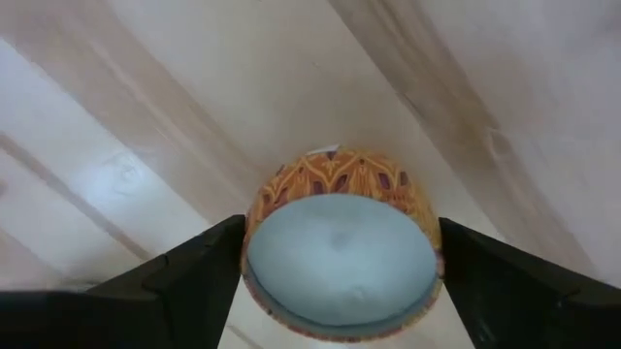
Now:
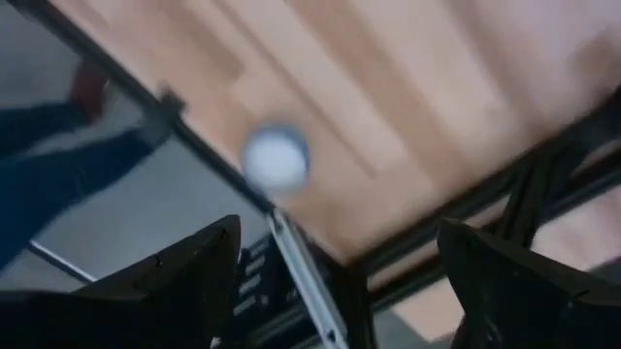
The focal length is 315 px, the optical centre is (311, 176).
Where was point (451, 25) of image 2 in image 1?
[410, 129]
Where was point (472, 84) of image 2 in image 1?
hidden
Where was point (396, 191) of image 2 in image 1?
out of view
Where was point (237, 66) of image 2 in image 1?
out of view
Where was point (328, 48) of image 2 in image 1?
[145, 159]
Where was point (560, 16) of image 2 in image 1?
out of view
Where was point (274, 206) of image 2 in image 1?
out of view
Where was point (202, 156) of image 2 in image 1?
out of view
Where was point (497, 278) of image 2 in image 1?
on the gripper
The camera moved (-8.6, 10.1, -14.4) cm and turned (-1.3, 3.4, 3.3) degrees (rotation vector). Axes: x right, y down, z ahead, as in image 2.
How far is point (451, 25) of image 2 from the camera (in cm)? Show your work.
In image 1: (410, 129)
Lens distortion: small
With the camera's turn undone = (410, 129) rotated by (1.3, -3.4, -3.3) degrees = (387, 117)
Disparity in y = 117 - 25 = 92 px
Pixels from centre = 117 - 176 = -59 px
Depth = (focal length * move down - pixels from centre * move ahead) / disparity = (315 * 10.1 - (-59) * (-14.4)) / 92 = (3181.5 - 849.6) / 92 = 2331.9 / 92 = 25.3 cm
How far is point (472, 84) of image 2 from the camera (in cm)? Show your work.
In image 1: hidden, so can't triangulate
Depth ≈ 27.1 cm
